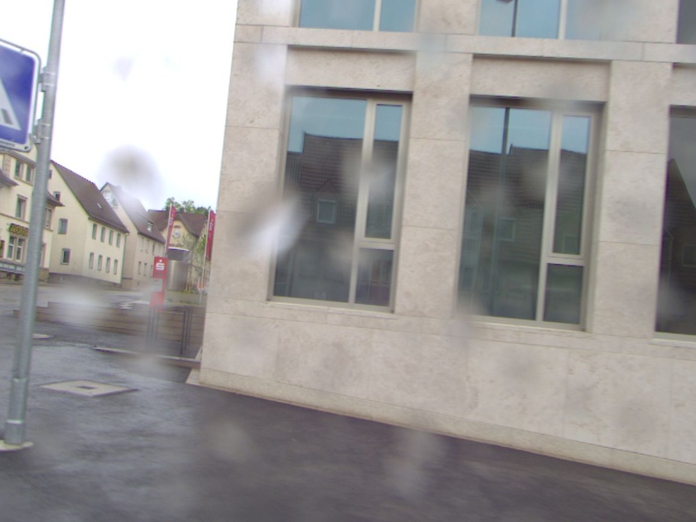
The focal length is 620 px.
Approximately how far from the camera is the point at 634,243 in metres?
8.99

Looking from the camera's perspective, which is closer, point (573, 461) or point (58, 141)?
point (58, 141)

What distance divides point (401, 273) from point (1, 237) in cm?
5029

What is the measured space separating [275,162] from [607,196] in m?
4.75

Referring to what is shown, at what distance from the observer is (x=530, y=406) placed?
346 inches

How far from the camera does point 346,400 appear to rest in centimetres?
896

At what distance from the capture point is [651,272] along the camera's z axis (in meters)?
8.93

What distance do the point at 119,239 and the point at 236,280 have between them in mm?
68975

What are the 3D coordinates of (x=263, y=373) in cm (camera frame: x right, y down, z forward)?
(-125, 159, 905)

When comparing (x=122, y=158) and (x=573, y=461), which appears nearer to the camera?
(x=122, y=158)

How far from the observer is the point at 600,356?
8.84m

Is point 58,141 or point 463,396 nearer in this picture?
point 58,141

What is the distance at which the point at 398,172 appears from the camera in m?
9.60

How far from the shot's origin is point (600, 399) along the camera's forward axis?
8.79 metres

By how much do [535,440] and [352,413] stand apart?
8.42 ft

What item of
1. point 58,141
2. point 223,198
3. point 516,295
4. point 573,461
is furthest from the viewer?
point 516,295

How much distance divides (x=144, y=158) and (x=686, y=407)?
7713mm

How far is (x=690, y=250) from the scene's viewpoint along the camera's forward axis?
9236 mm

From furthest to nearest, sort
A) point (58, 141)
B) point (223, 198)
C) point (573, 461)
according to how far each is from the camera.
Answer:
point (223, 198), point (573, 461), point (58, 141)

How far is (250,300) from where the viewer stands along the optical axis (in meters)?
9.19

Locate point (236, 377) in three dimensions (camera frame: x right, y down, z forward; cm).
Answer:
(-166, 166, 903)

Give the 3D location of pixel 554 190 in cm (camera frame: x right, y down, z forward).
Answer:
(299, -98, 942)

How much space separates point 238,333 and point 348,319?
5.39ft
